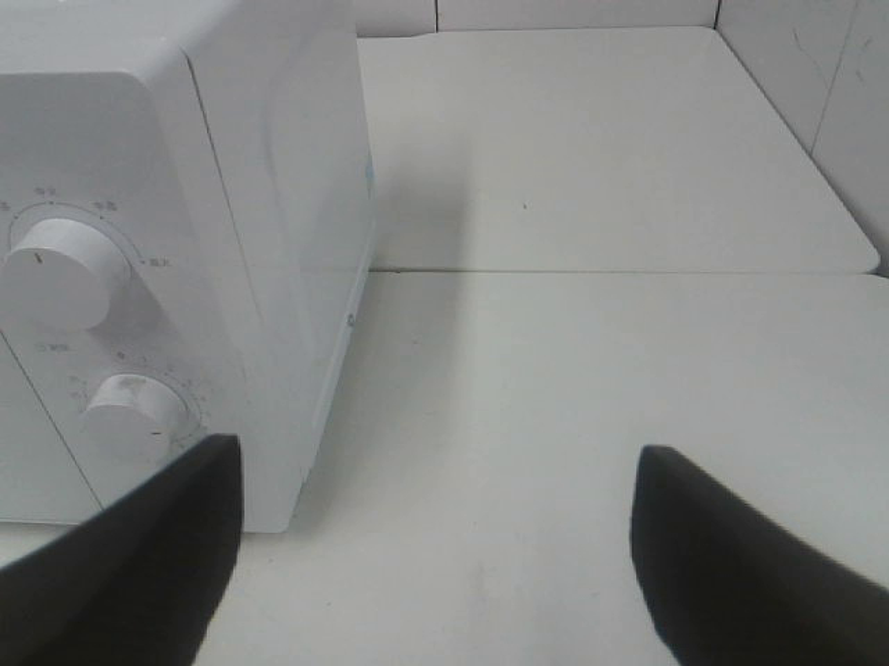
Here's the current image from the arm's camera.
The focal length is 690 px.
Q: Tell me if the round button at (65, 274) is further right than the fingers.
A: No
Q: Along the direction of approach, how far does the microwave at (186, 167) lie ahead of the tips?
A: Roughly 147 millimetres
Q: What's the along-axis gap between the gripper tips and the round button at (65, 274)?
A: Roughly 130 millimetres
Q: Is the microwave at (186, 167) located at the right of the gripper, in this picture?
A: No
